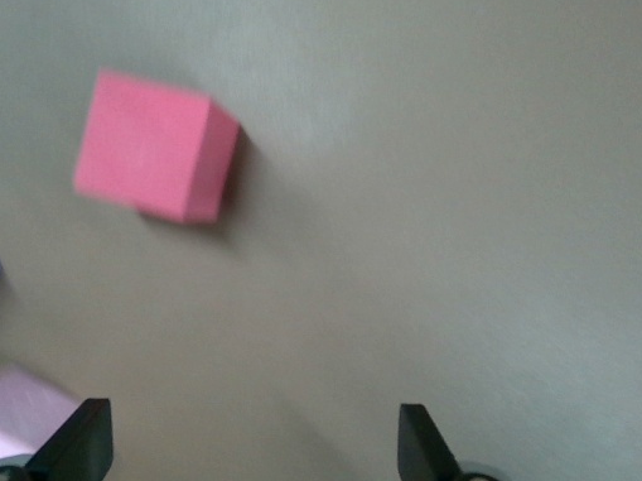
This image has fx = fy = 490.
**Question:** What's the end-effector-frame vertical offset between the gripper's line and the pink block @ (158, 147)? Tell me briefly.
**Answer:** Should be 10.3 centimeters up.

**Question:** Which way is the pink block @ (158, 147) from the fingertips, left or right, and how far? Tell me briefly.
**Answer:** 5.3 centimeters left or so.

**Question:** Would a 6 centimeters advance of the TCP along its approach vector fall short of the pink block @ (158, 147)?
**Answer:** Yes.

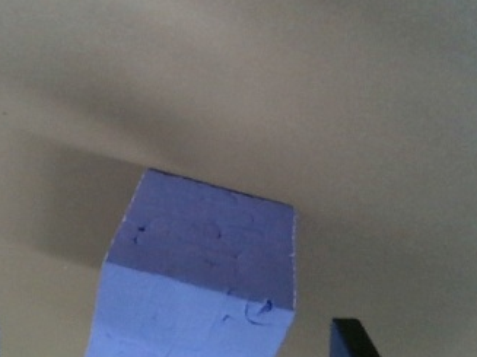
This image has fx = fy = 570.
**Question:** What's the end-effector-frame vertical offset between the gripper's line and the purple block @ (197, 287)? Tell me briefly.
**Answer:** Should be 1.3 centimeters up.

**Question:** Which way is the purple block @ (197, 287) from the fingertips, left or right, and how far? Tell me briefly.
**Answer:** 1.0 centimeters right or so.

**Question:** Would a 3.1 centimeters advance of the TCP along its approach vector fall short of the purple block @ (197, 287)?
**Answer:** No.

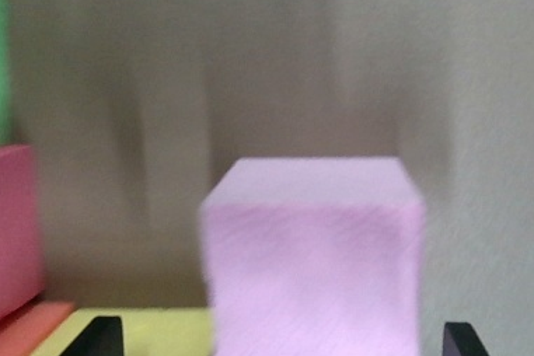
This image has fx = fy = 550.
**Question:** What's the end-effector-frame vertical offset between the gripper's line and the pink block @ (311, 240)? Tell me briefly.
**Answer:** Should be 3.9 centimeters up.

**Question:** Which way is the pink block @ (311, 240) from the fingertips, left or right, and how far? Tell me briefly.
**Answer:** 0.9 centimeters right or so.

